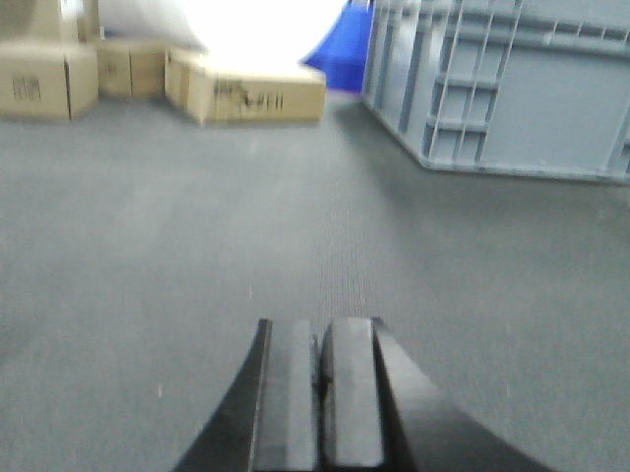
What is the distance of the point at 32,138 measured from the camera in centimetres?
73.1

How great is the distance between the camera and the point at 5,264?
1.361 feet

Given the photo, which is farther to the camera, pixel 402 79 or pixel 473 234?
pixel 402 79

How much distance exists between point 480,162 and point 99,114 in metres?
0.669

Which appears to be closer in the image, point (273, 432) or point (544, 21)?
point (273, 432)

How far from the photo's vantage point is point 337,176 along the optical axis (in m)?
0.698

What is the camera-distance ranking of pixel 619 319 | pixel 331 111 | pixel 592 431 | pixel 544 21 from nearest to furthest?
pixel 592 431, pixel 619 319, pixel 544 21, pixel 331 111

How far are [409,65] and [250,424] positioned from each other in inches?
34.21

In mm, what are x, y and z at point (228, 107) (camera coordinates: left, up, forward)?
(153, 202, 871)

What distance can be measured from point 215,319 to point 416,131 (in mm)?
559

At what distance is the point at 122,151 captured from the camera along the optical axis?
0.715m

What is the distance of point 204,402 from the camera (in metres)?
0.293

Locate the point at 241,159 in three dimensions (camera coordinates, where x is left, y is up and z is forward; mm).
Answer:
(110, 91, 731)

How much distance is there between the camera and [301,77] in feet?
3.041

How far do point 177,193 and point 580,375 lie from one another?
1.486ft

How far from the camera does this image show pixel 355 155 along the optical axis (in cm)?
79.6

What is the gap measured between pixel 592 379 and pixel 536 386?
0.046 m

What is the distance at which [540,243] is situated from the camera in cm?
55.1

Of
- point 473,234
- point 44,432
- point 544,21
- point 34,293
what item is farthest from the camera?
point 544,21

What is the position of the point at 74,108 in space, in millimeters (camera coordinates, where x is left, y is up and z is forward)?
(388, 180, 791)

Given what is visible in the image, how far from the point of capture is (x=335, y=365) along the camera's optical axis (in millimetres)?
91

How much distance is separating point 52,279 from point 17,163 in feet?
1.029

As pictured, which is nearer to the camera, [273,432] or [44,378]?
[273,432]
